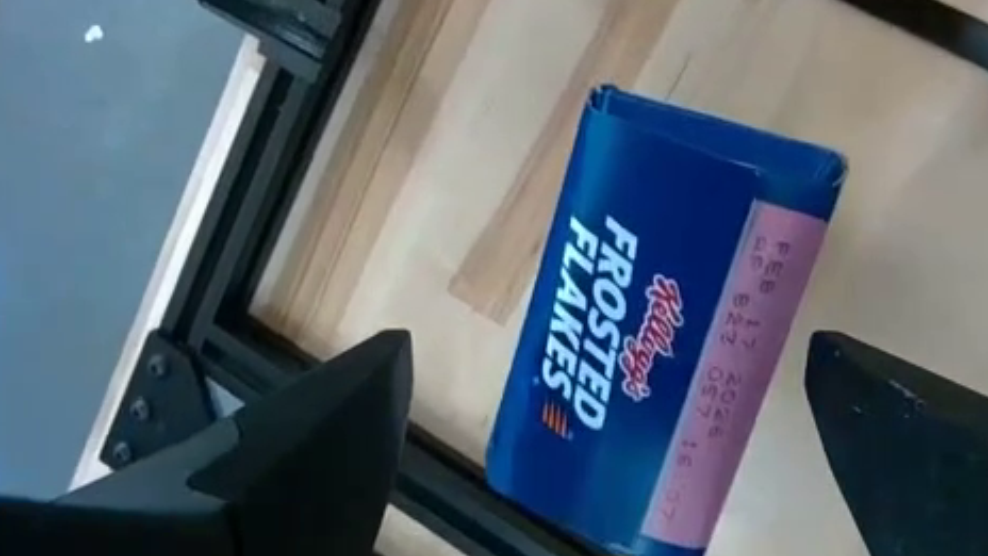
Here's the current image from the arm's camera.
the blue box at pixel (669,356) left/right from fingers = 0.006 m right
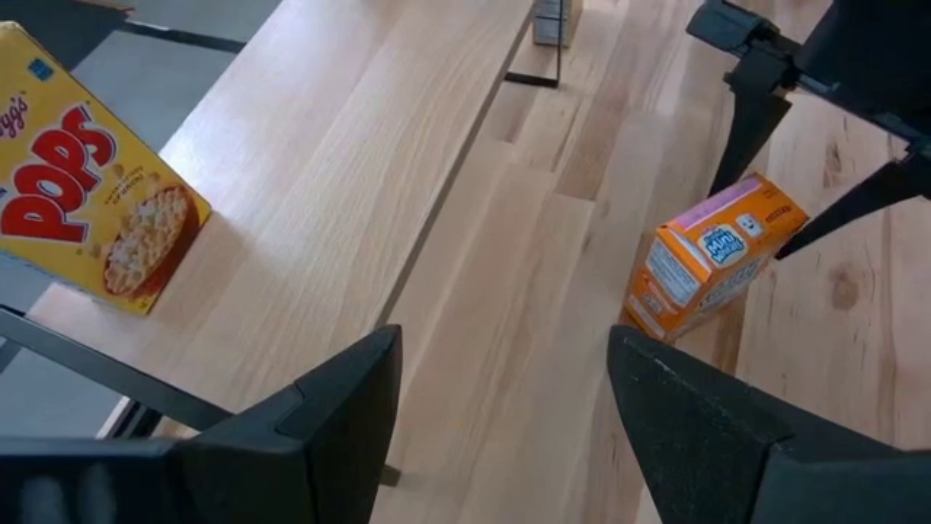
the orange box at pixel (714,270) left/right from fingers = 0.120 m right
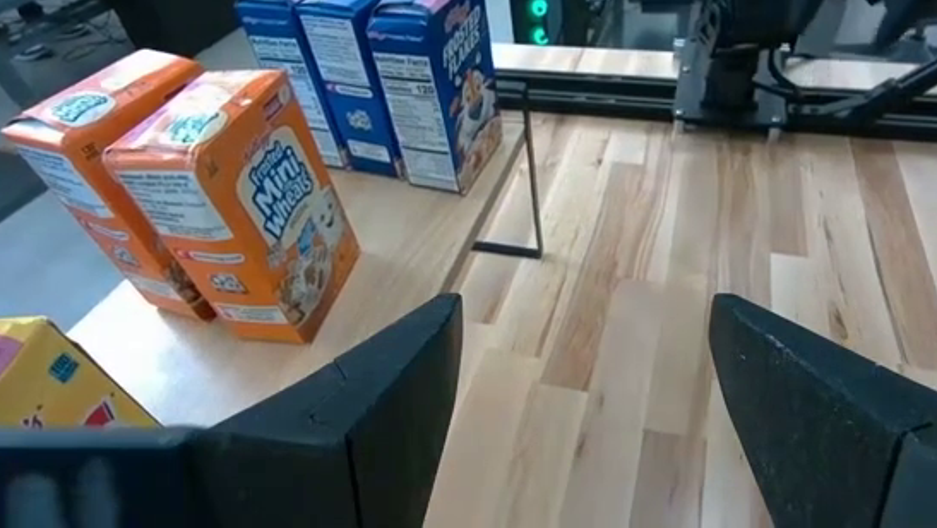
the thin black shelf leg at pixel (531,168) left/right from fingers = 0.023 m left
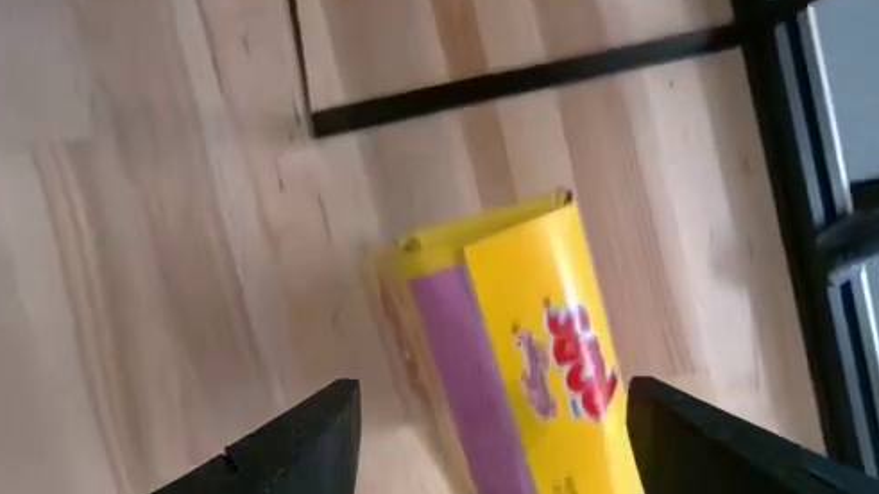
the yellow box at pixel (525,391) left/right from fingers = 0.005 m right
